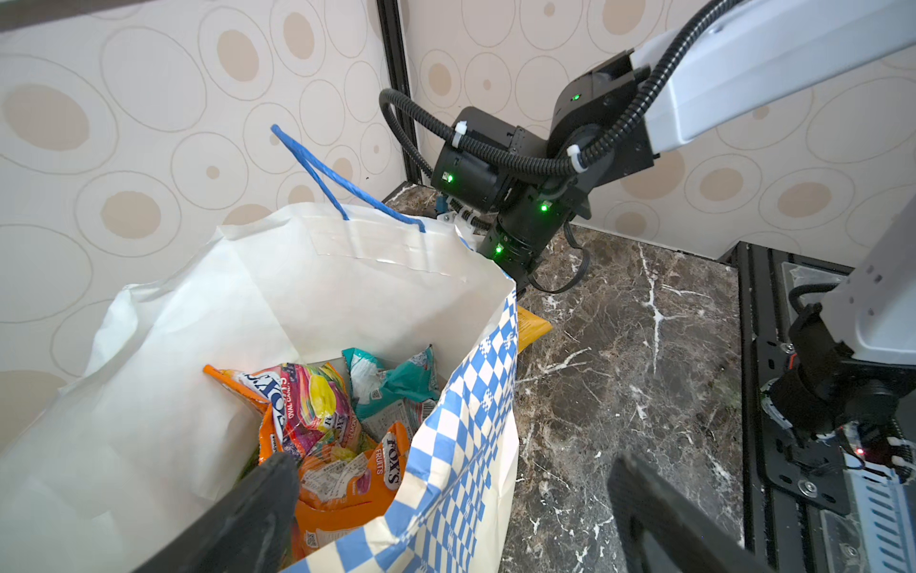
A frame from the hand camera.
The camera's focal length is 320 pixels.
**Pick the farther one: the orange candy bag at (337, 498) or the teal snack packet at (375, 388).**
the teal snack packet

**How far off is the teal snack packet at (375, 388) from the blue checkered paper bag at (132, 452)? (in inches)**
roughly 7.7 inches

